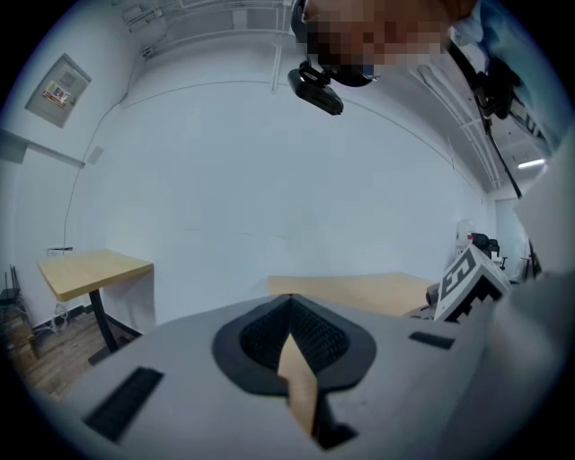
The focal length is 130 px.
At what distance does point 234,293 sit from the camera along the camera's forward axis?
704 mm

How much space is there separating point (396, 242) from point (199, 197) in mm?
1365

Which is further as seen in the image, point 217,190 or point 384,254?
point 384,254

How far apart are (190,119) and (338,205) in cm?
106.2

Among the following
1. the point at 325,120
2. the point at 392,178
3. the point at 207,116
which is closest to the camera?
the point at 207,116

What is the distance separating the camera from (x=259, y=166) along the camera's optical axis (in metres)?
0.688

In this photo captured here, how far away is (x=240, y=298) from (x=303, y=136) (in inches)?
40.41

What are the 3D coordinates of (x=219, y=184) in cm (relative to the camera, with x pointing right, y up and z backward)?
(-36.5, 24.5, -66.0)

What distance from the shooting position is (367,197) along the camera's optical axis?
81.1cm

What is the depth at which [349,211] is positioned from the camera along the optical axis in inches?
31.40

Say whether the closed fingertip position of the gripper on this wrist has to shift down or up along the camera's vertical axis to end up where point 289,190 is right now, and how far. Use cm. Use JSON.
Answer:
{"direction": "up", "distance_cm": 27.5}

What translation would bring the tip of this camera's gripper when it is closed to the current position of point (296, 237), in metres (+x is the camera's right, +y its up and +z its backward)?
(0.036, 0.013, -0.644)

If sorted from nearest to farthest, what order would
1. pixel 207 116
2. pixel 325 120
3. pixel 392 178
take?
1. pixel 207 116
2. pixel 325 120
3. pixel 392 178

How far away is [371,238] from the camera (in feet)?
2.762

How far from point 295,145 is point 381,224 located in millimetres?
772

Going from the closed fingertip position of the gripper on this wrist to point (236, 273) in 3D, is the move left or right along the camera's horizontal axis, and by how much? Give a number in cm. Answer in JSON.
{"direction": "left", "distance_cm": 29.0}

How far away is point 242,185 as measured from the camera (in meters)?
0.682

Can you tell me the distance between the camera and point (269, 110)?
66.2cm

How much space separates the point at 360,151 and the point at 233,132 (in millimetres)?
814

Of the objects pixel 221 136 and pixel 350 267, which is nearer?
pixel 221 136

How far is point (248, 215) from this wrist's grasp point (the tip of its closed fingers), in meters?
0.643

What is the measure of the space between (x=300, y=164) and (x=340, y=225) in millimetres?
429

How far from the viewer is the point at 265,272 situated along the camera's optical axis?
728 mm

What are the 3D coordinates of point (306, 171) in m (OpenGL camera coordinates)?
(0.106, 0.339, -0.734)

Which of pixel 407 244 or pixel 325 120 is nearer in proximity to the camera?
pixel 325 120

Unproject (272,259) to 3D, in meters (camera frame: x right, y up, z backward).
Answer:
(-0.085, -0.160, -0.736)

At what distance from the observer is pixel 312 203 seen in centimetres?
75.5
